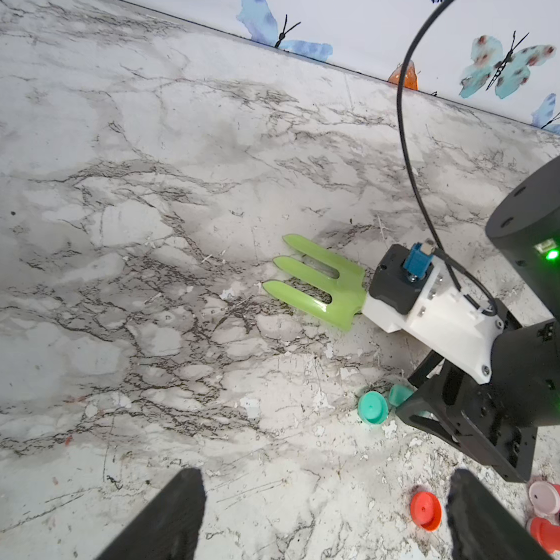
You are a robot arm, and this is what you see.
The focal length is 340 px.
lateral gap from the gripper to the red cap at (424,504) (m; positive means right) = 0.09
the teal cap at (372,407) distance (gripper tips) (m) = 0.21
the red cap at (424,504) forward separation from fingertips along the gripper's pointing direction (m) = 0.12
gripper-frame up/down to the red cap at (424,504) (m; use signs: + is down) = 0.19
